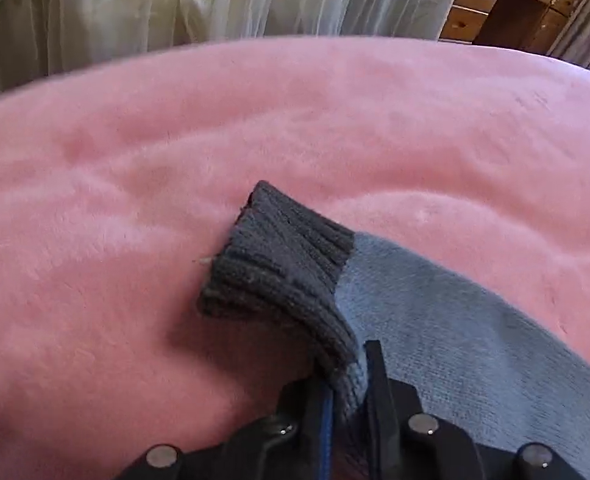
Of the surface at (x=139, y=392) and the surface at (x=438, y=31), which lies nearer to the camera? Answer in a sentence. Between the surface at (x=139, y=392) and the surface at (x=438, y=31), the one closer to the camera is the surface at (x=139, y=392).
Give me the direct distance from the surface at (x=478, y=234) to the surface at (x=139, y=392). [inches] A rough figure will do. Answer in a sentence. In the real scene, the surface at (x=478, y=234) and the surface at (x=139, y=392) are separated by 8 inches, point to point.
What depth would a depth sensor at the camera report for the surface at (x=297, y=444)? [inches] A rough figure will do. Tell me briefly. The surface at (x=297, y=444) is at a depth of 3 inches.
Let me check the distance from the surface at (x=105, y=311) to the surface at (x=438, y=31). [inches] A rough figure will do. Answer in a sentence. As the crow flies, the surface at (x=105, y=311) to the surface at (x=438, y=31) is 46 inches.
